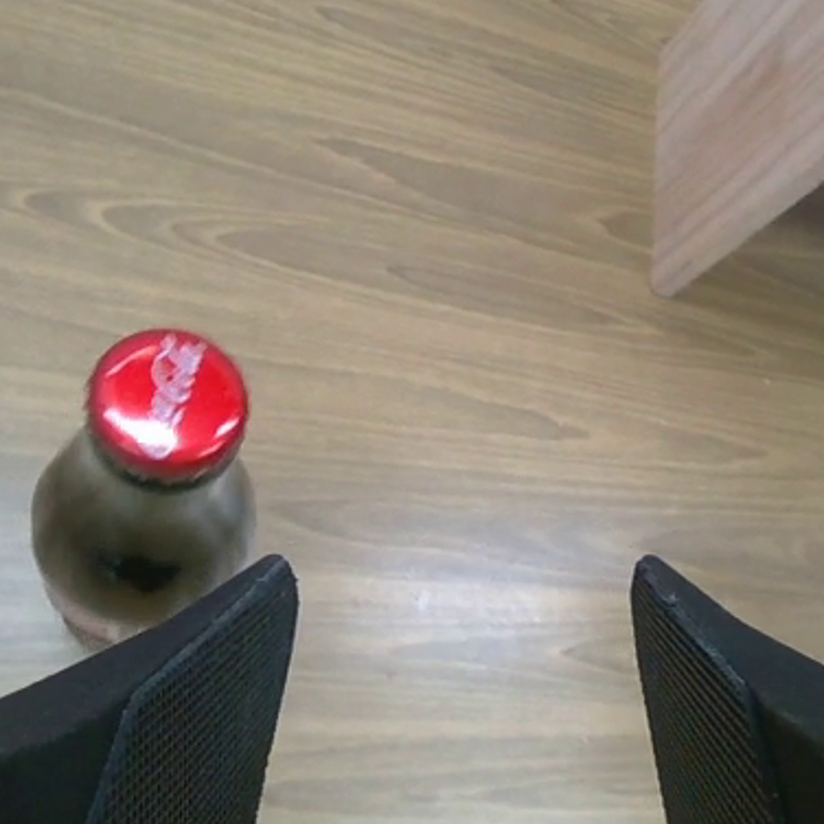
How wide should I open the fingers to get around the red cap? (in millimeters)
26 millimeters
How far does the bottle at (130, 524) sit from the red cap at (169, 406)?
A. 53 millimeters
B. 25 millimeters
A
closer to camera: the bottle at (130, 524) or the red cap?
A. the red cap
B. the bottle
A
